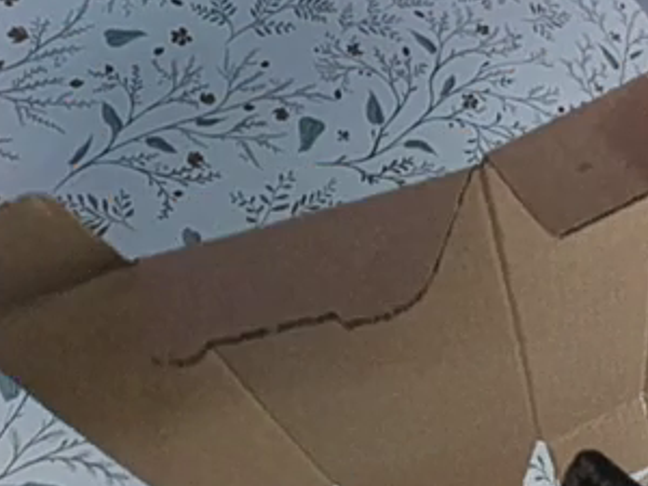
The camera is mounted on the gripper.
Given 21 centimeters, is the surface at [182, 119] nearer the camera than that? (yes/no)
No.

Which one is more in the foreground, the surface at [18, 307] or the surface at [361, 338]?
surface at [18, 307]

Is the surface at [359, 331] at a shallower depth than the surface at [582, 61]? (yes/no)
Yes.

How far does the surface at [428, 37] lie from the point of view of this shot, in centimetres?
62

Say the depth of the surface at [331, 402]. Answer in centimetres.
22

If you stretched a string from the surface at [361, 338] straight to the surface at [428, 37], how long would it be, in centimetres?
47

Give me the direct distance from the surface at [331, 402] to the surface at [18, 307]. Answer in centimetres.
10

